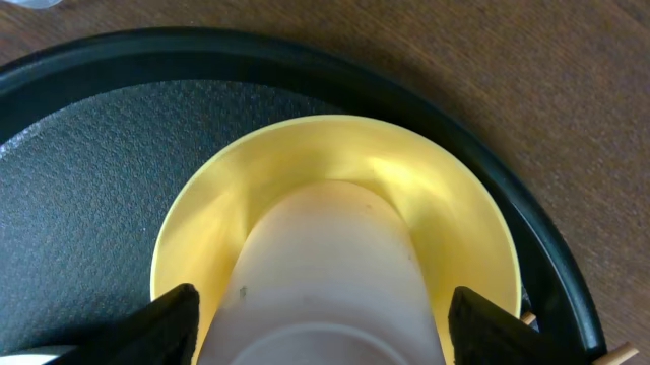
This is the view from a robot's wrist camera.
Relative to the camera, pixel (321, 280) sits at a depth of 3.3 in.
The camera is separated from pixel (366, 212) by 4.5 in.
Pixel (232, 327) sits 3.0 in from the camera.
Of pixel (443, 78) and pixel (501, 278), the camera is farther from pixel (443, 78).
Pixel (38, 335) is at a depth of 6.7 in.
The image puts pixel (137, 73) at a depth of 5.7 in.
